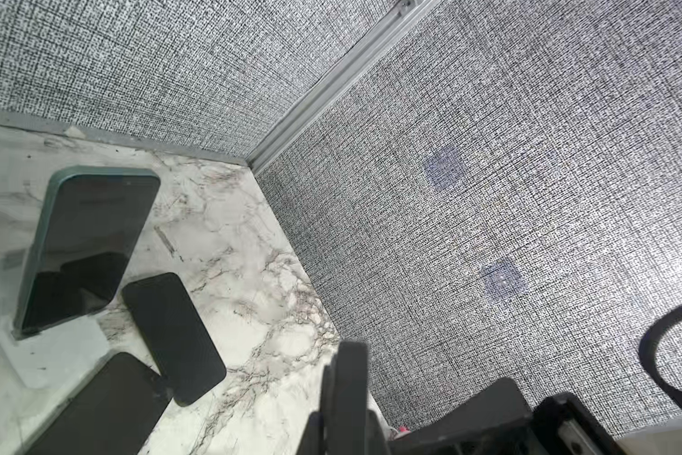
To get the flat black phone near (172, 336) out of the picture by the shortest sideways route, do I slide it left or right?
Left.
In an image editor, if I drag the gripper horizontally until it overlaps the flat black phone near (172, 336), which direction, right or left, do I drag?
Left.
